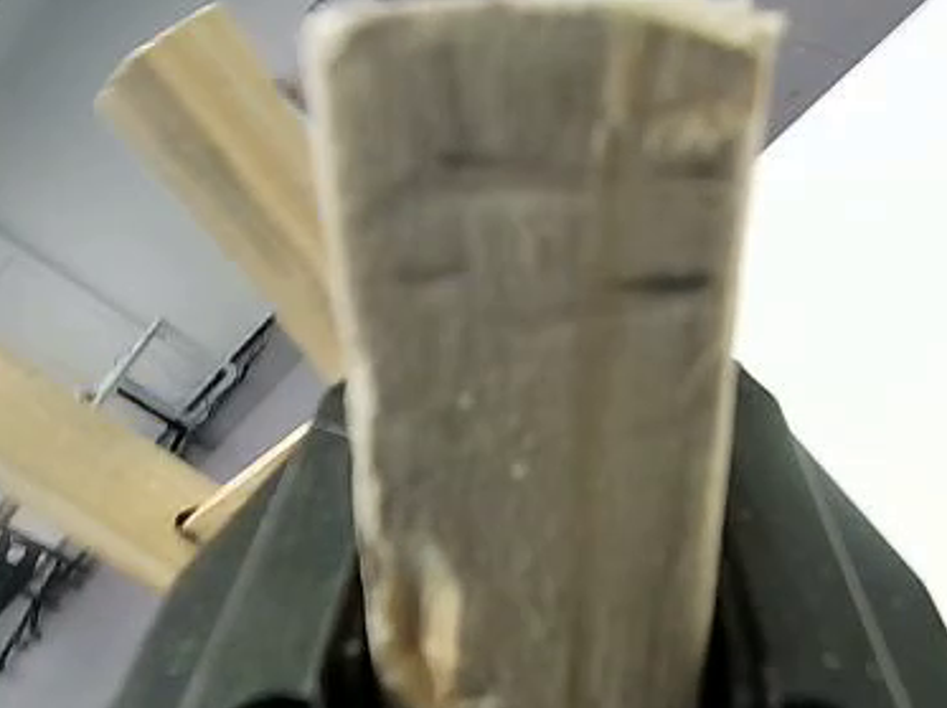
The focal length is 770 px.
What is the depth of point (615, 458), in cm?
5.7
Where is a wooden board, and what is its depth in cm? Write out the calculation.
Pixel: (536, 148)
Endpoints: (351, 427), (727, 427)
Size in the image = 727 - 351 = 376 px
Physical size ≈ 2.8 cm
Distance = focal length × physical size / size in the image = 770 × 2.8 / 376 = 5.7 cm
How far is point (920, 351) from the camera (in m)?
0.26
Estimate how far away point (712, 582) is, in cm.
5.9
